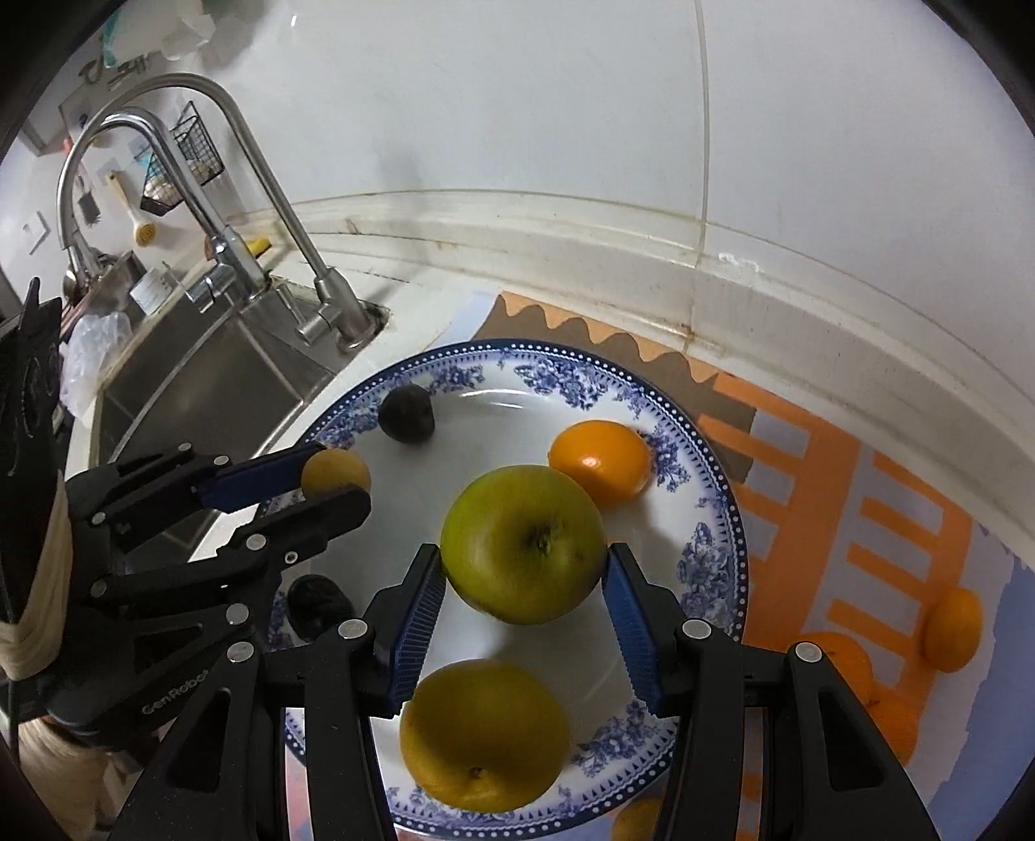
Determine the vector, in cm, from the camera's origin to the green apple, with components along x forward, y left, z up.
9.6, 0.0, -2.2
